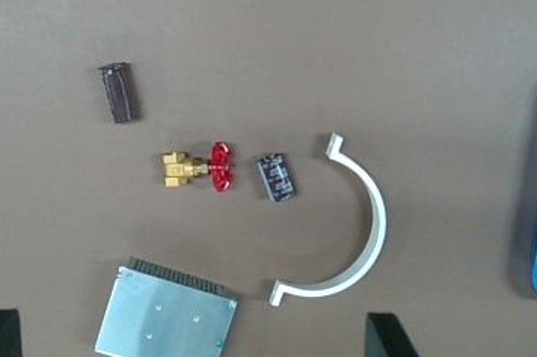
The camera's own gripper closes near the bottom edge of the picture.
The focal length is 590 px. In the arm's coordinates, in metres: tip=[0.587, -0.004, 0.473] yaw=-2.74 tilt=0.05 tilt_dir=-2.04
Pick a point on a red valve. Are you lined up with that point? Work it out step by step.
Red valve: at (219, 166)
Spot straight below the gripper: (203, 158)
Error right in the image ≈ 0.016 m
Error up in the image ≈ -0.005 m
Image right, in the arm's axes = (cos(yaw), sin(yaw)) = (cos(-2.74), sin(-2.74)) = (-0.920, -0.391)
Image up, in the arm's axes = (-sin(yaw), cos(yaw)) = (0.391, -0.920)
Move = error right × image right + error up × image up = 0.016 × (-0.920, -0.391) + (-0.005) × (0.391, -0.920) = (-0.017, -0.002) m
New position = tip + move = (0.587, -0.004) + (-0.017, -0.002) = (0.570, -0.006) m
Distance to move = √((-0.017)² + (-0.002)²) = 0.017 m
Lined up (within 0.02 m)? 0.017 < 0.02, so yes
